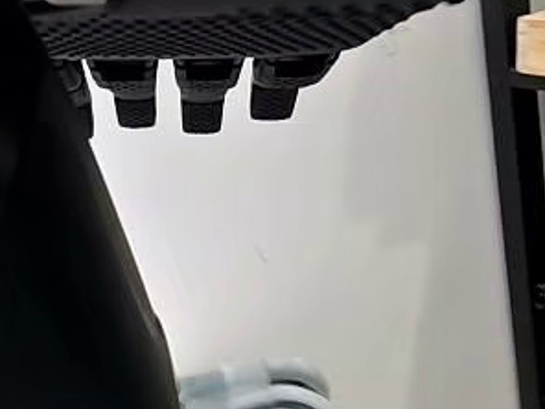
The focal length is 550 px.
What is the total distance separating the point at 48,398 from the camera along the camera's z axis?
58 millimetres

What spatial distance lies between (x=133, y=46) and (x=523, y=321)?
90.5 centimetres

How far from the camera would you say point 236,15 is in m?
0.068

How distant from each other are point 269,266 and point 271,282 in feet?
0.077

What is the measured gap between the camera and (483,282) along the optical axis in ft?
2.890

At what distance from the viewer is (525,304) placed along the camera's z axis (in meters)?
0.870

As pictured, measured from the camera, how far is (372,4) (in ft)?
0.228

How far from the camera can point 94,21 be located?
65 mm

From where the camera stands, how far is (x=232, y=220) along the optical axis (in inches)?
29.22

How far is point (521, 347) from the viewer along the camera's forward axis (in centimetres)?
89.2

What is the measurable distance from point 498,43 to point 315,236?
0.336 metres

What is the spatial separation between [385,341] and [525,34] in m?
0.430

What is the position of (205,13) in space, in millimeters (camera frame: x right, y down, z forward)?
(-8, -23, 67)

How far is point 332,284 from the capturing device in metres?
0.802

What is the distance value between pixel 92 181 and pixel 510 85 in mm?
818

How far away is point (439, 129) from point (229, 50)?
0.783 meters

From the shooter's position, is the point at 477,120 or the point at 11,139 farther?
the point at 477,120

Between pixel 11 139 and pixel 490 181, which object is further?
pixel 490 181

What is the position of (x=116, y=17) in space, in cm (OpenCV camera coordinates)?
(-1.9, -2.2, 6.5)

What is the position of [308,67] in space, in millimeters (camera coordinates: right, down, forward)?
(6, -26, 108)
